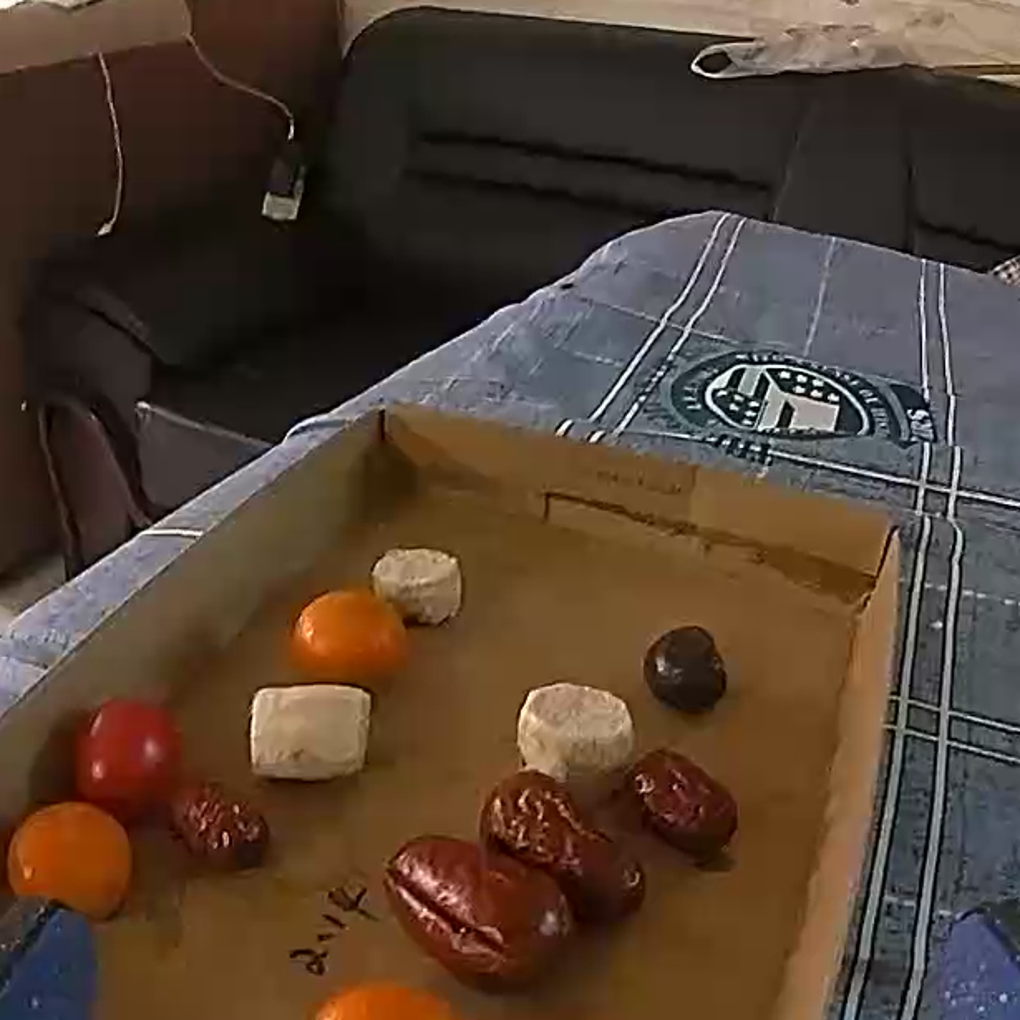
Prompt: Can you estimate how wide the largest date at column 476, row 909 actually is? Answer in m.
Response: 0.028

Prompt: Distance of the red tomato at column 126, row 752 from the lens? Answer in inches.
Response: 10.0

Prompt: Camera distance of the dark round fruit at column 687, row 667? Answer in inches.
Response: 12.0

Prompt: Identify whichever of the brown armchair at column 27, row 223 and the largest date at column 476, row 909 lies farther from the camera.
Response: brown armchair

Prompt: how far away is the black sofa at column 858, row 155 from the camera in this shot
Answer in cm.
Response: 127.7

